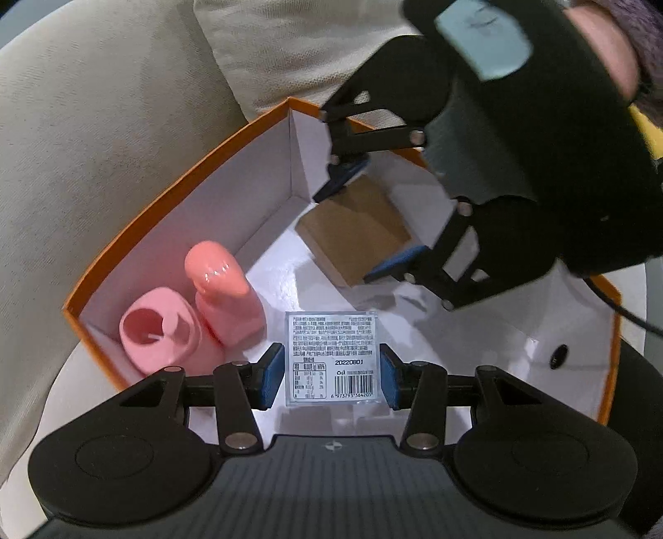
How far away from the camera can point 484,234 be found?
0.396ft

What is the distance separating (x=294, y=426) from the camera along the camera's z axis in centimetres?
19.8

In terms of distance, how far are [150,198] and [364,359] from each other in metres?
0.259

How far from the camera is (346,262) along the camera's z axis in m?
0.195

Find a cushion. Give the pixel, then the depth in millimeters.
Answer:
(289,49), 224 millimeters

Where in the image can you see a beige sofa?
(83, 124)

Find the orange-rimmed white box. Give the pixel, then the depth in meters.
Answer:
[174,194], 0.164 meters

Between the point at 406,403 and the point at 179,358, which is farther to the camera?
the point at 179,358

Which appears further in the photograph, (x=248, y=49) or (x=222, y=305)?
(x=248, y=49)

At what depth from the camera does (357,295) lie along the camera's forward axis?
0.809 feet

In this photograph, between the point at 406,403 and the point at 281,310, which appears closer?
the point at 406,403

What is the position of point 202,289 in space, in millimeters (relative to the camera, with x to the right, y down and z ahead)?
(-73, 8, 160)

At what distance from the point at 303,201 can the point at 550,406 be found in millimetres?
270

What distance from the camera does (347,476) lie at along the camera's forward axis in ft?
0.164

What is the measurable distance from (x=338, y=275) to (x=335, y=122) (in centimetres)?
9.3

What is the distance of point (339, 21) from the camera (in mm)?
231

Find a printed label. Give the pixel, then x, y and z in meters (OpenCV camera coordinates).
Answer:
(331,358), at (-0.001, 0.035, 0.127)

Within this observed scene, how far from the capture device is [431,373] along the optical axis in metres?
0.091

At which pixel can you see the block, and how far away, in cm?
[356, 230], 19.7 cm

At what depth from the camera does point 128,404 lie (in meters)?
0.068

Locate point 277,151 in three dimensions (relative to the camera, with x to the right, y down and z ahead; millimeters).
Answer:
(-46, -100, 237)

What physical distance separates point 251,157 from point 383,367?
174mm
